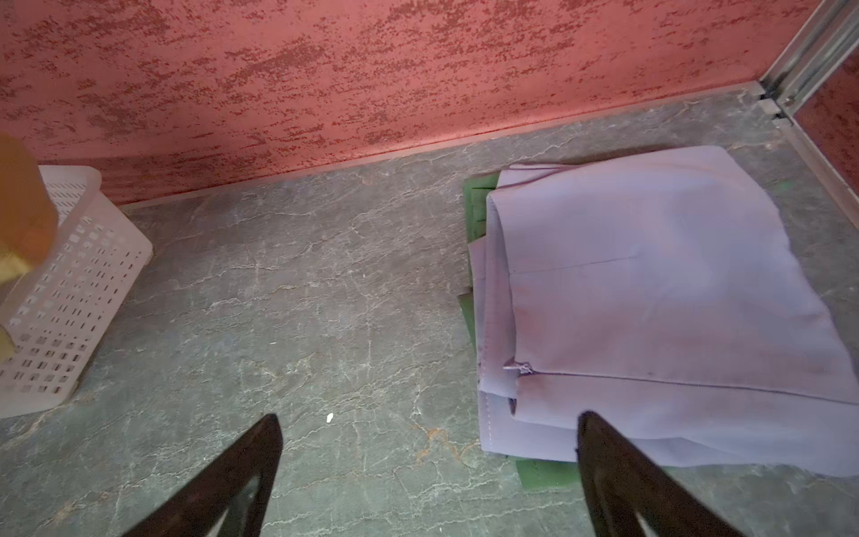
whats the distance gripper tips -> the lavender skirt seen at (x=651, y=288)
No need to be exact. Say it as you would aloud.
Twenty centimetres.

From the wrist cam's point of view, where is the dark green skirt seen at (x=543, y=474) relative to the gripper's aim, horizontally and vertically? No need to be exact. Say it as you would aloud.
Eight centimetres to the right, thirteen centimetres down.

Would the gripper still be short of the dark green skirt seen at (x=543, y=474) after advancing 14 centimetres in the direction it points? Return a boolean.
False

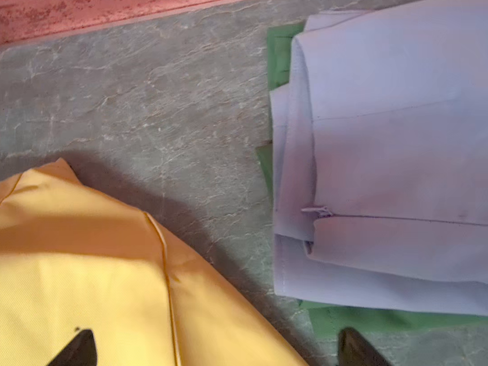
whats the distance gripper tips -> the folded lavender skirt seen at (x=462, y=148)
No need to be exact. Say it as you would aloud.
Nineteen centimetres.

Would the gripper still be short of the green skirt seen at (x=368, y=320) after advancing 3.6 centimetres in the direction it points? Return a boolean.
True

